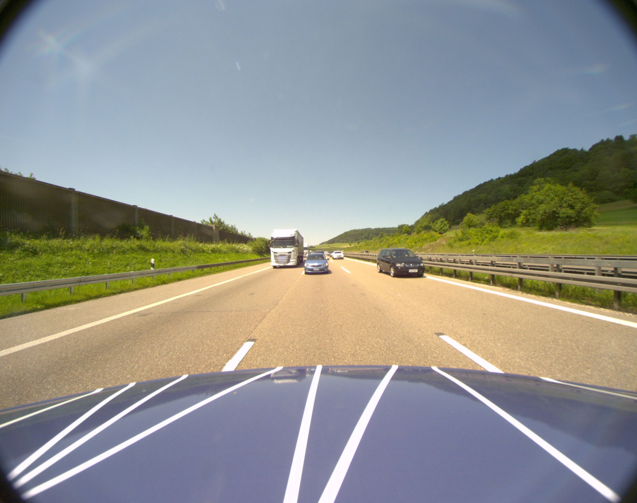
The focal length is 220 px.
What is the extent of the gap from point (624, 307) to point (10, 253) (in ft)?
70.7

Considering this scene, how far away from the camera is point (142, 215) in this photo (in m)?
19.9

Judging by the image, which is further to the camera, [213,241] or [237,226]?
[237,226]

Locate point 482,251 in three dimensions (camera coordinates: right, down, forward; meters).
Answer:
(29.12, -0.41, 39.96)

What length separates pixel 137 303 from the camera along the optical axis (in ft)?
26.1

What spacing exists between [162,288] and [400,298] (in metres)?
11.5

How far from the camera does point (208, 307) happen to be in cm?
704

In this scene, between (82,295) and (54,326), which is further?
(82,295)

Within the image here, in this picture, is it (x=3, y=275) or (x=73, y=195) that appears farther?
(x=73, y=195)

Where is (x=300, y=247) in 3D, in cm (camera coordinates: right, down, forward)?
(-237, -72, 2701)

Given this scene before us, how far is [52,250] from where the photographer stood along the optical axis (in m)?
11.4

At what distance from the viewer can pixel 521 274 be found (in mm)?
7676

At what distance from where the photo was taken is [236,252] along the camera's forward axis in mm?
36665

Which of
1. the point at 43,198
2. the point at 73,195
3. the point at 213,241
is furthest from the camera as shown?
the point at 213,241

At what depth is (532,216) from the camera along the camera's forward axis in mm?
56510

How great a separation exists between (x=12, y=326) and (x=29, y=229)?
10.3 metres

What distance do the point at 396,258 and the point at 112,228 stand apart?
20.8m

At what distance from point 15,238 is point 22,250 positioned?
0.98 m

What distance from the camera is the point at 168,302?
26.0ft

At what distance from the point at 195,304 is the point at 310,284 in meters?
5.37

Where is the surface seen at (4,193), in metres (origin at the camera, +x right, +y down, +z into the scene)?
(-15.47, -2.98, 10.97)

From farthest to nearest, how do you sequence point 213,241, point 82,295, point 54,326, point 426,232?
point 426,232 > point 213,241 > point 82,295 > point 54,326

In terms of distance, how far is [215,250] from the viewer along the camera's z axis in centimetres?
2894
